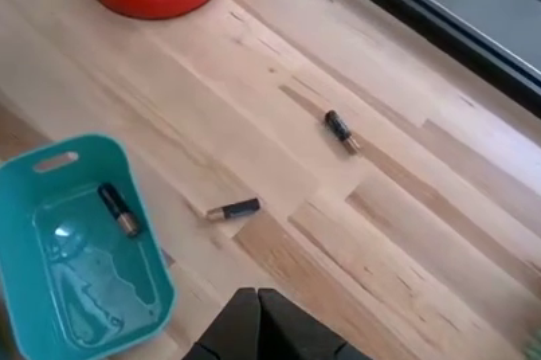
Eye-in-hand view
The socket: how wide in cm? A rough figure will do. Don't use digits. Not in this picture
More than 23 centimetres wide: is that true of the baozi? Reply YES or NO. No baozi visible
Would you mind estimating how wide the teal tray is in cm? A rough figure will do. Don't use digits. Eleven centimetres
